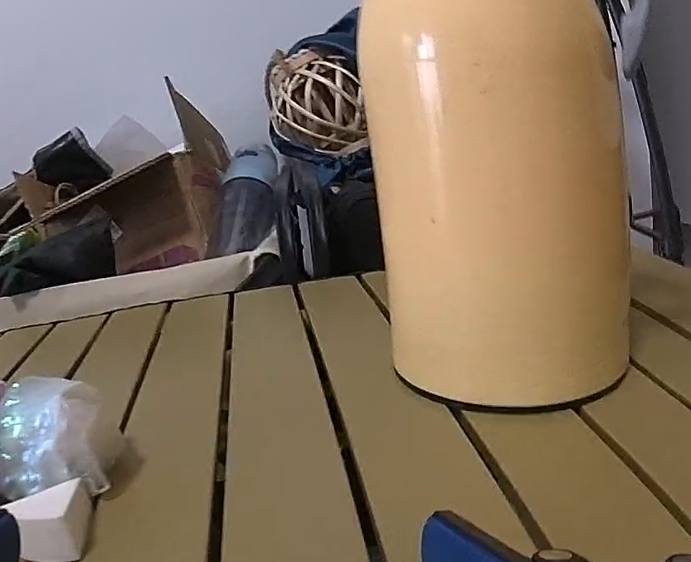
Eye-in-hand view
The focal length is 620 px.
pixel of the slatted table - (272,436)
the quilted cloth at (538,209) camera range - no quilted cloth in view
